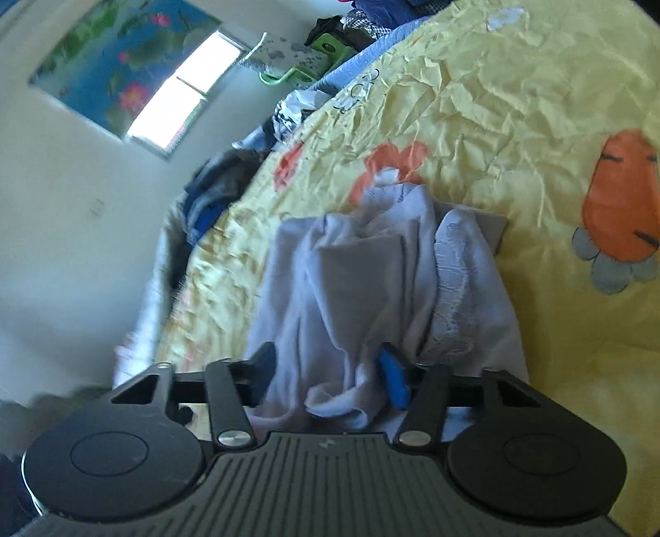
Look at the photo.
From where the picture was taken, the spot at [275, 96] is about 210.4cm away.
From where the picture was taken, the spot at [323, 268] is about 15.7cm away.
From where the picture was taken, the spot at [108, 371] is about 185.7cm away.
